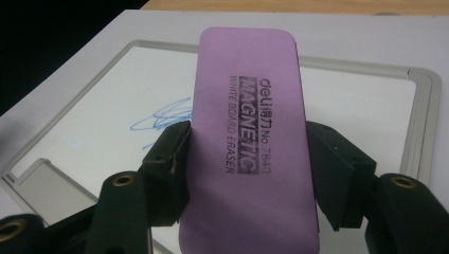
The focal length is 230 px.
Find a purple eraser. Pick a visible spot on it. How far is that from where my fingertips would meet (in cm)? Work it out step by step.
Where the fingertips would meet: pixel (242, 144), depth ≈ 11.2 cm
Purple eraser: pixel (250, 214), depth ≈ 7.9 cm
Forward = object depth − fingertip depth = 7.9 − 11.2 = -3.3 cm
Right of the fingertips ≈ 0.0 cm
Down from the fingertips ≈ 2.2 cm
Distance = √(forward² + right² + down²) = √((-3.3)² + 0.0² + 2.2²) = 4.0 cm
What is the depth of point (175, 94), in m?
0.30
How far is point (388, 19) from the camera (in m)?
0.29
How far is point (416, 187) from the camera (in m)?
0.06
